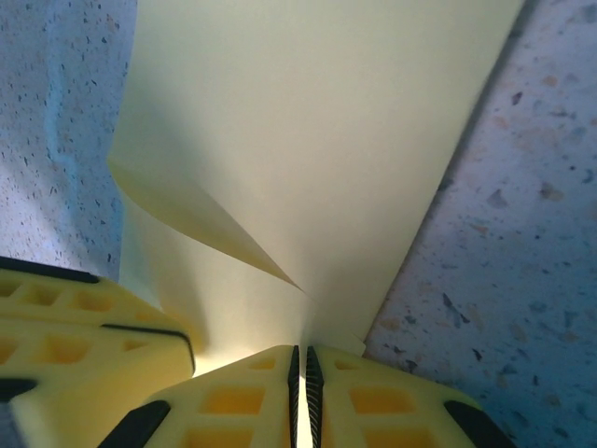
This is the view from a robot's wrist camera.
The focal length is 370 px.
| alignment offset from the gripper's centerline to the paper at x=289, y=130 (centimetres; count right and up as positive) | (-0.4, 5.6) |
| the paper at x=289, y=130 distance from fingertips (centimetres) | 5.8 |
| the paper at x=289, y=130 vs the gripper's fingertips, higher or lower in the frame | higher |
